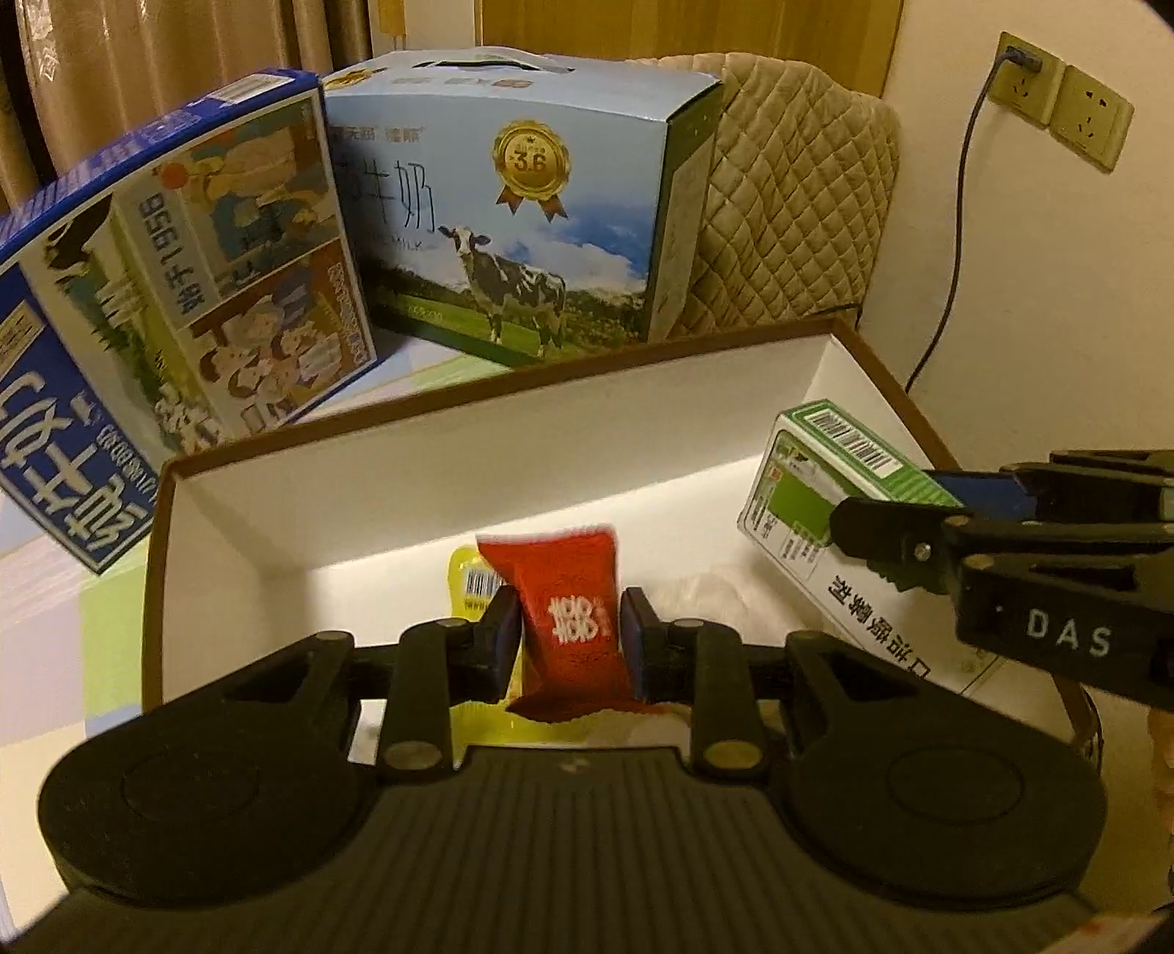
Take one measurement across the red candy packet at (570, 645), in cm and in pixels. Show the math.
Physical size ≈ 5.2 cm
Edges: (550, 536), (584, 714)
Size in the image = sqrt((584 - 550)^2 + (714 - 536)^2) = 181 px
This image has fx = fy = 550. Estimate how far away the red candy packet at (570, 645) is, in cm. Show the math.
Depth = focal length * physical size / size in the image = 550 * 5.2 / 181 = 15.8 cm
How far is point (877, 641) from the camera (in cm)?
16.3
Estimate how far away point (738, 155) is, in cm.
43.6
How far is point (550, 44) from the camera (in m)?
0.34
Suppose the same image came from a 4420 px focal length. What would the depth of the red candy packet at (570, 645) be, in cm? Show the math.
Depth = focal length * physical size / size in the image = 4420 * 5.2 / 181 = 127.0 cm
